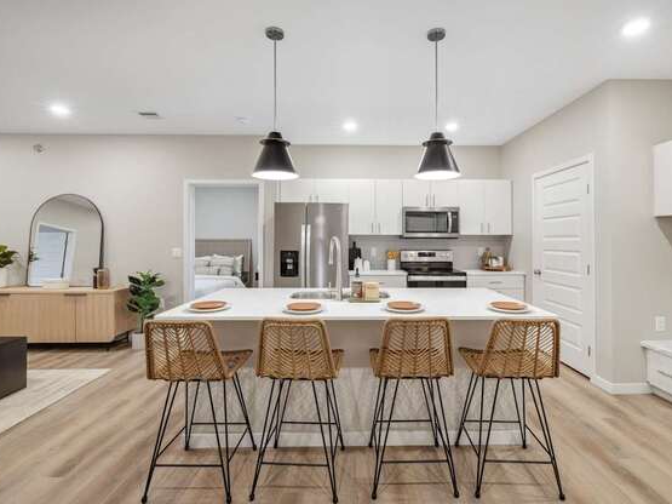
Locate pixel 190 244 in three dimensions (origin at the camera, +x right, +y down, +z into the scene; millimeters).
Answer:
(-1897, -103, 4924)

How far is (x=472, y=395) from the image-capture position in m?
2.28

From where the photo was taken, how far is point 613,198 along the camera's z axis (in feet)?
10.3

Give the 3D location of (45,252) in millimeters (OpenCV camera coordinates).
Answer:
(-3693, 7, 4800)

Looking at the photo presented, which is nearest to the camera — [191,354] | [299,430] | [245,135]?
[191,354]

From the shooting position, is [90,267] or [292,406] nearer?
[292,406]

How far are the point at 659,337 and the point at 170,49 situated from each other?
4506 millimetres

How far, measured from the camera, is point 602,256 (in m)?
3.21

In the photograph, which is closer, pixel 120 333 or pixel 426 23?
pixel 426 23

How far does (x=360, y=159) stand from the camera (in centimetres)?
513

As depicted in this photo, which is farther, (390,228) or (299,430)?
(390,228)

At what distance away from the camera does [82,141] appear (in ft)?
15.9

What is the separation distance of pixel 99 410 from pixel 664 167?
15.8 feet

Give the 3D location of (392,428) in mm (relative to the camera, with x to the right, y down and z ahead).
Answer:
(351, 1085, 2315)

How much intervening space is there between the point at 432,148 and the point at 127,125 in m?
3.74

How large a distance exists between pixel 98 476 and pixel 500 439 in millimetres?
2320

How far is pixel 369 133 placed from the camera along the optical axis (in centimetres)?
463

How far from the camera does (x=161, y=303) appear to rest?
4844 mm

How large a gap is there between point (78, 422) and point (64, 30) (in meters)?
2.70

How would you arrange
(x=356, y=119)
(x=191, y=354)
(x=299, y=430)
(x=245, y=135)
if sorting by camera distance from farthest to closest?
(x=245, y=135) > (x=356, y=119) > (x=299, y=430) > (x=191, y=354)

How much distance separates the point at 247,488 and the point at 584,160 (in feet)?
12.2

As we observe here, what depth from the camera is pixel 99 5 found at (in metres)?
2.28

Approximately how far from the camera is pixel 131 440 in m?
2.41
